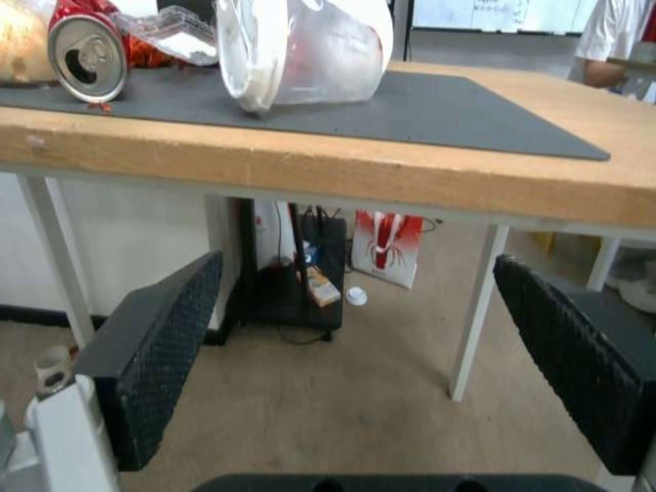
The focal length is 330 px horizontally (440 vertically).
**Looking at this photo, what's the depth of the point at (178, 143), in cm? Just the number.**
21.5

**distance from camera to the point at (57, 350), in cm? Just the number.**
102.1

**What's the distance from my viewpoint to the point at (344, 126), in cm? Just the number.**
25.3

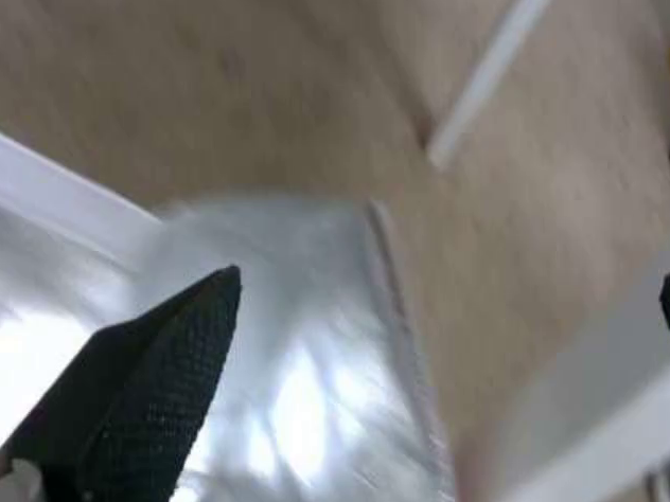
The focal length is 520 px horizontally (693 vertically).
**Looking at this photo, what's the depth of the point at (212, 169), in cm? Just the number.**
59.3

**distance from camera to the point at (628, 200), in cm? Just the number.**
98.6

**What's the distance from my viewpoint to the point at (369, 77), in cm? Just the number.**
79.3

